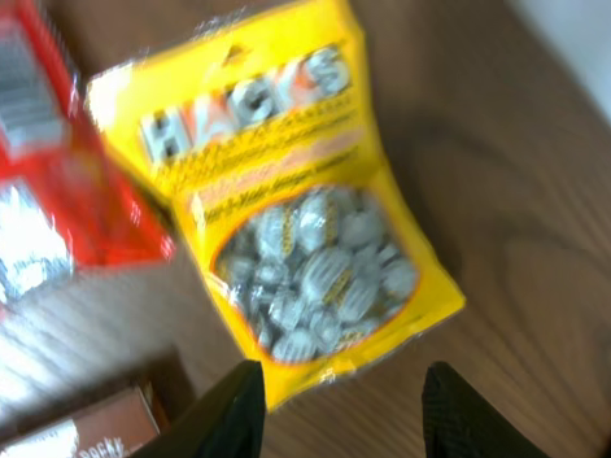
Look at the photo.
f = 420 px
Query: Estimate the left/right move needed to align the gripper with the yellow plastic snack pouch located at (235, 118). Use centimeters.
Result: left by 4.2 cm
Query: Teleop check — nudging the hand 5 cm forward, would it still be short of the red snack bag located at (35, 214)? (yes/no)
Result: yes
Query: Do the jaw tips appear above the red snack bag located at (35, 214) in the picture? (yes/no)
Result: no
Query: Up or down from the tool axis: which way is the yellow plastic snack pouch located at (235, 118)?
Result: up
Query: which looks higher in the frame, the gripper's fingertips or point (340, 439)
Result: the gripper's fingertips
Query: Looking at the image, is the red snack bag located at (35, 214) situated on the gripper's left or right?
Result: left
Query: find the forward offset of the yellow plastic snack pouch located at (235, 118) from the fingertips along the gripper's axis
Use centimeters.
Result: 10.4 cm
